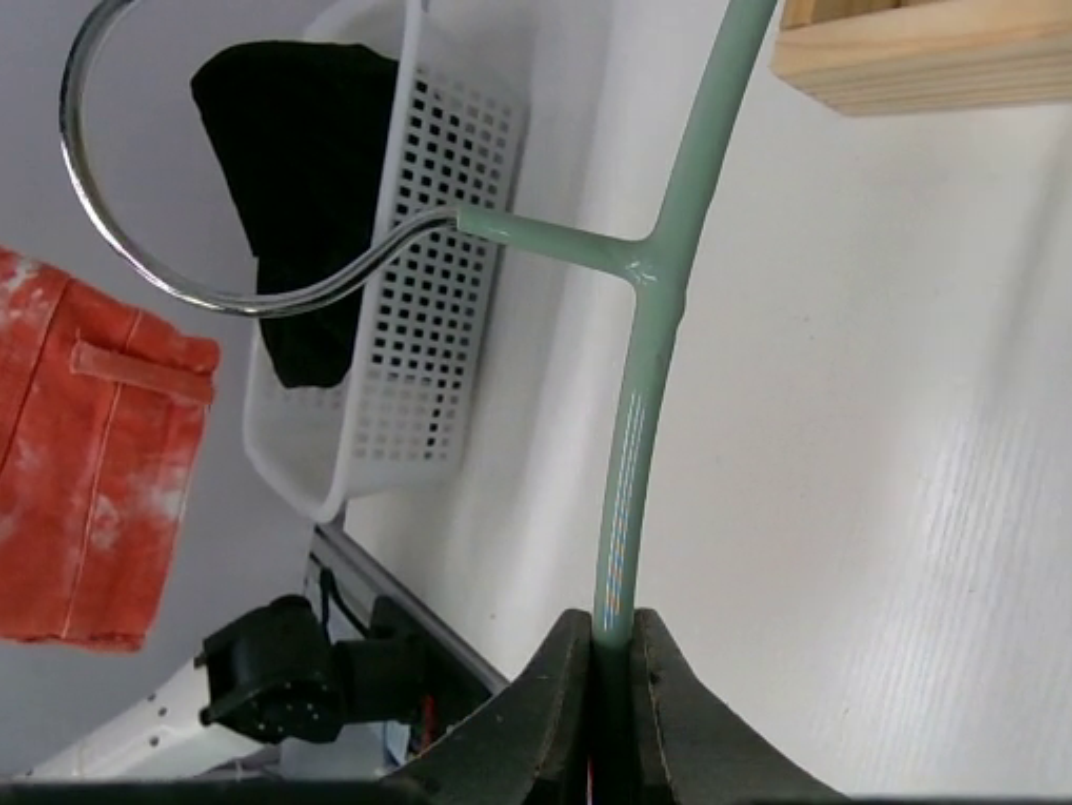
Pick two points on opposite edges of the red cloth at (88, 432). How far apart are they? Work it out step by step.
Real size ≈ 18.5 cm
Endpoints: (88, 287), (88, 645)
Size in pixels = 645 - 287 = 358 px
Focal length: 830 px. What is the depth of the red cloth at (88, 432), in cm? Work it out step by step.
Depth = focal length * real size / size in pixels = 830 * 18.5 / 358 = 42.9 cm
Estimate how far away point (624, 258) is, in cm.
12.7
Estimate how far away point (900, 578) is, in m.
0.321
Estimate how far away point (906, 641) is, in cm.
31.7
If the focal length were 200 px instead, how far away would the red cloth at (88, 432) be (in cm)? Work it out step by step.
Depth = focal length * real size / size in pixels = 200 * 18.5 / 358 = 10.3 cm
